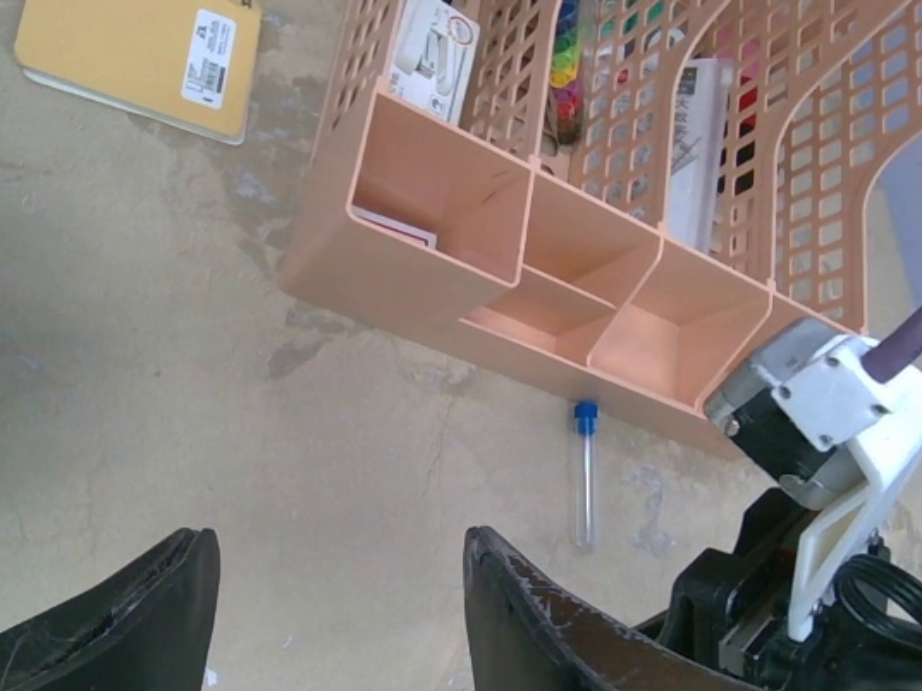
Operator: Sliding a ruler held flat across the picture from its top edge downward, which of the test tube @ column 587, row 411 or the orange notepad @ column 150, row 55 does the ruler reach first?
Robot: the orange notepad
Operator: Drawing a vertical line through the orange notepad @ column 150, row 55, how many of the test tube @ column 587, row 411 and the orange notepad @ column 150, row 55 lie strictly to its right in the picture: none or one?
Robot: one
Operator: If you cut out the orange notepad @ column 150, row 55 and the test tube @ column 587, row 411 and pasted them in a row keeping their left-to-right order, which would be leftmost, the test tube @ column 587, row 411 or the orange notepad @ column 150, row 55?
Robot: the orange notepad
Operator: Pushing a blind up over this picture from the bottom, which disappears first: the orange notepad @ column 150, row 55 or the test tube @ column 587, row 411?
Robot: the test tube
